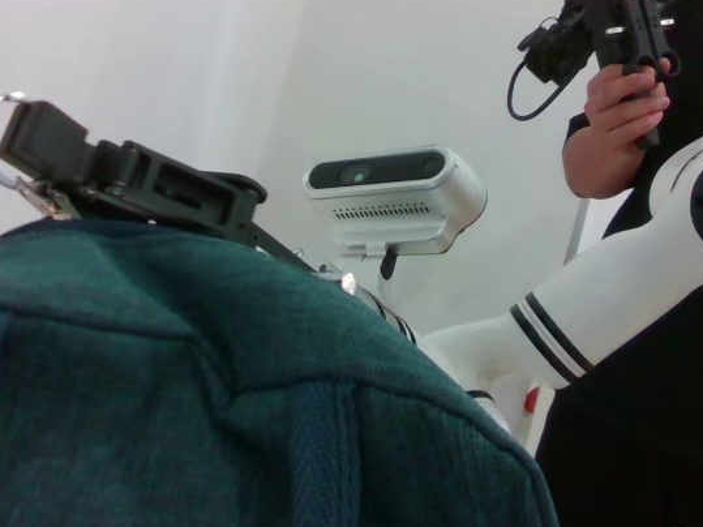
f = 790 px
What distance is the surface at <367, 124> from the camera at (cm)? Relative to the camera, the surface at <367, 124> sits at a depth of 148.8 centimetres.
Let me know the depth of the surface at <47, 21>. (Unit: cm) The estimated depth of the surface at <47, 21> from the camera is 72.9 centimetres.
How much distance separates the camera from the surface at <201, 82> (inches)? The surface at <201, 82> has a depth from the camera of 43.6 inches.
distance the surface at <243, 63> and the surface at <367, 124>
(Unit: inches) The 3D distance between the surface at <243, 63> and the surface at <367, 124> comes to 12.6 inches.
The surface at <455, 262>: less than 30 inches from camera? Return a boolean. false
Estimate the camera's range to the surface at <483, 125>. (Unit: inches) The surface at <483, 125> has a depth from the camera of 58.9 inches.
